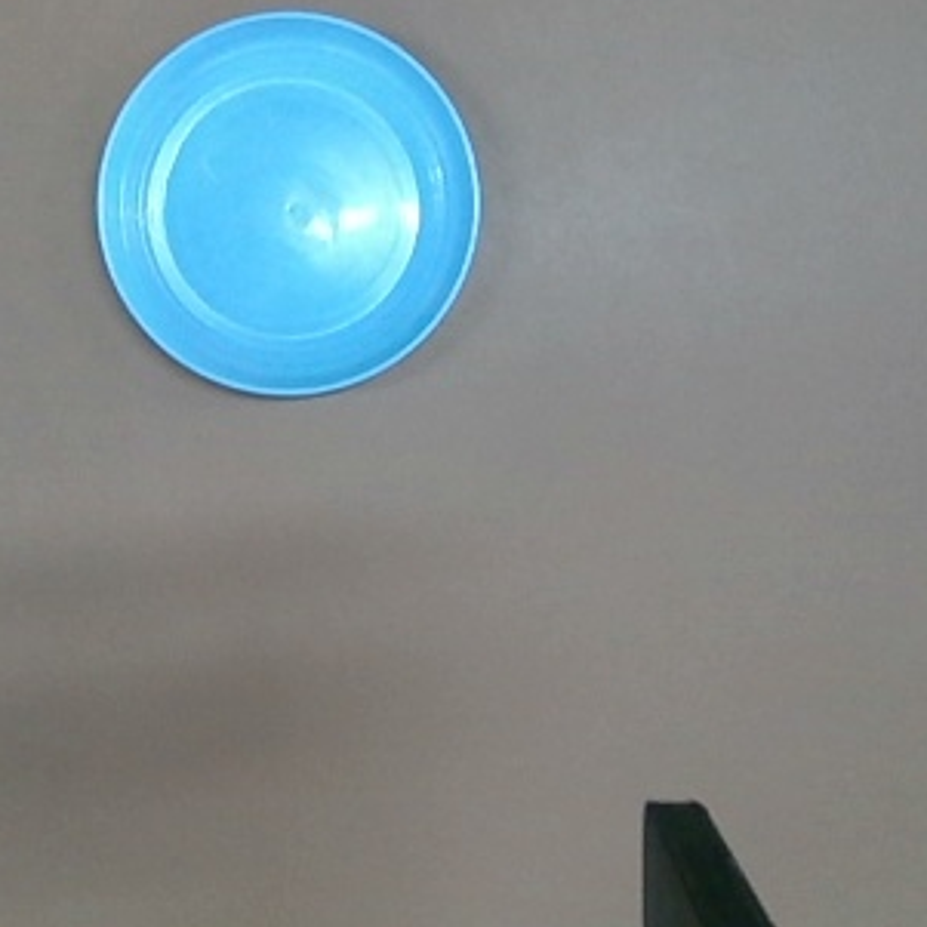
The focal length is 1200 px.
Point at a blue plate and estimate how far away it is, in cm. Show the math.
Pixel: (291, 180)
Opposite edges: (289, 13), (289, 395)
Size in pixels = 395 - 13 = 382 px
True size: about 19.9 cm
Depth = focal length * true size / size in pixels = 1200 * 19.9 / 382 = 62.5 cm
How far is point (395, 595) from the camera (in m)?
0.64
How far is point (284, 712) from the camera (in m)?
0.64
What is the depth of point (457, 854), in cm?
64.4
